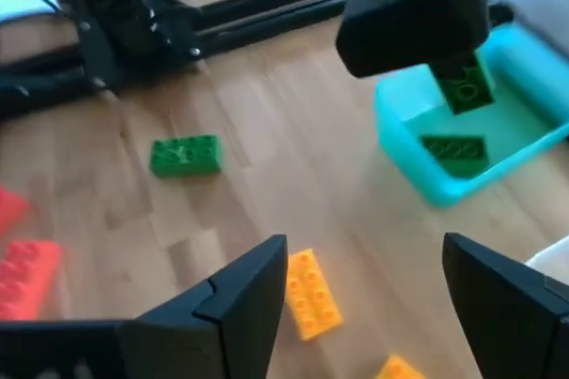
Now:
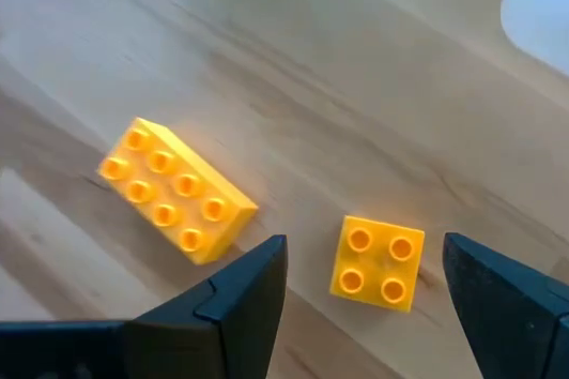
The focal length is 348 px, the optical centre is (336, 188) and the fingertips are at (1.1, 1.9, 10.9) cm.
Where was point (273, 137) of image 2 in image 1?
[366, 291]
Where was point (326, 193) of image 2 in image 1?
[381, 335]
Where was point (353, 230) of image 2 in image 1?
[393, 364]
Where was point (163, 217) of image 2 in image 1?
[299, 305]
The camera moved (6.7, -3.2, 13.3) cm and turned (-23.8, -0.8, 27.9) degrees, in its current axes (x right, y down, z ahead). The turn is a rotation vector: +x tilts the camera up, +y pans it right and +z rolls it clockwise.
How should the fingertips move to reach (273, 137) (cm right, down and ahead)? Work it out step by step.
Match in image 1: (366, 291)
Lens distortion: small
Without the rotation = (366, 291) rotated by (23.8, 0.8, -27.9) degrees = (379, 122)
Parallax in x = 379 − 273 = 106 px
Pixels from centre = 379 − 336 = 43 px
Depth = (focal length × move right − pixels from centre × move ahead) / parallax = (348 × 6.7 − 43 × 13.3) / 106 = (2331.6 − 571.9) / 106 = 1759.7 / 106 = 16.6 cm
Right of the camera = (x − centre x) × depth / focal length = (273 − 336) × 16.6 / 348 = -3.0 cm
Down from the camera = (y − centre y) × depth / focal length = (137 − 188) × 16.6 / 348 = -2.4 cm
From the fingertips = (right, down, depth) − fingertips = (-3.0, -2.4, 16.6) − (1.1, 1.9, 10.9) = (-4.1, -4.3, 5.7) cm
Is that point where the fingertips would close? no
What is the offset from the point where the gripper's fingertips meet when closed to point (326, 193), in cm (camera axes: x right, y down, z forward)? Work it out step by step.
Match in image 1: (381, 335)
Lens distortion: small
Without the rotation = (381, 335) rotated by (23.8, 0.8, -27.9) degrees = (409, 152)
Parallax in x = 409 − 326 = 83 px
Pixels from centre = 409 − 336 = 73 px
Depth = (focal length × move right − pixels from centre × move ahead) / parallax = (348 × 6.7 − 73 × 13.3) / 83 = (2331.6 − 970.9) / 83 = 1360.7 / 83 = 16.4 cm
Right of the camera = (x − centre x) × depth / focal length = (326 − 336) × 16.4 / 348 = -0.5 cm
Down from the camera = (y − centre y) × depth / focal length = (193 − 188) × 16.4 / 348 = 0.2 cm
From the fingertips = (right, down, depth) − fingertips = (-0.5, 0.2, 16.4) − (1.1, 1.9, 10.9) = (-1.6, -1.7, 5.5) cm
Is that point where the fingertips would close? no
